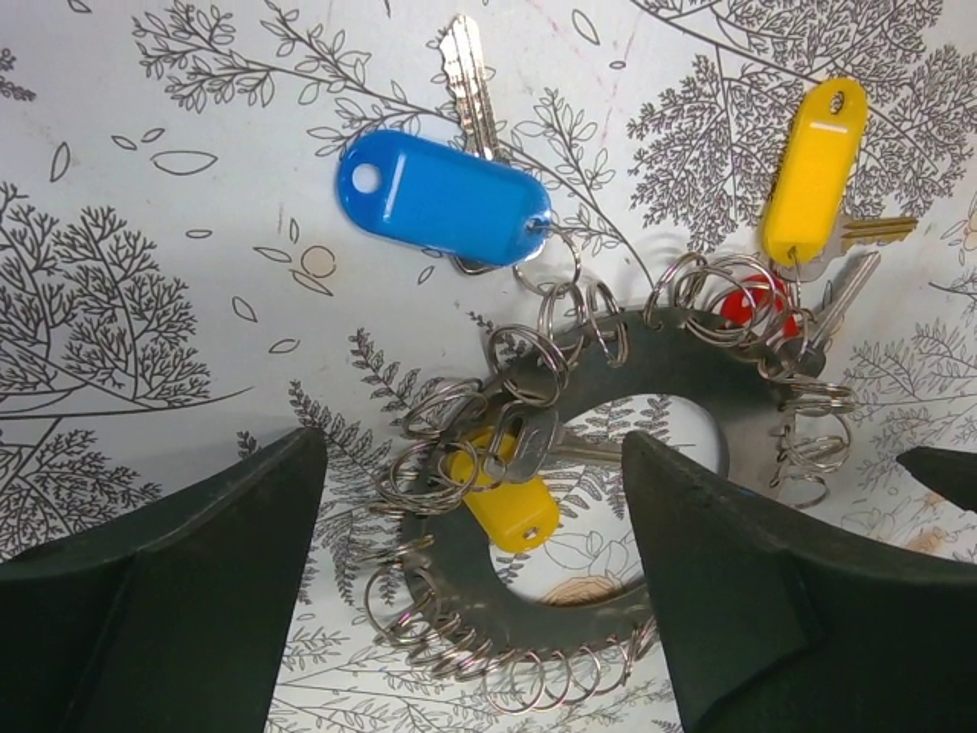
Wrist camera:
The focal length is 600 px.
(1) If the blue-headed key at (408, 190) and the yellow key at (826, 138) were packed into a tray keeping their left-to-right order from the photo, which end would the blue-headed key at (408, 190) go in, right or left?
Solution: left
(2) An instruction says 'move ___ from the blue-headed key at (408, 190) to reach the yellow key at (826, 138)' in the camera's view. Which word would make it wrong, left or right?
Solution: left
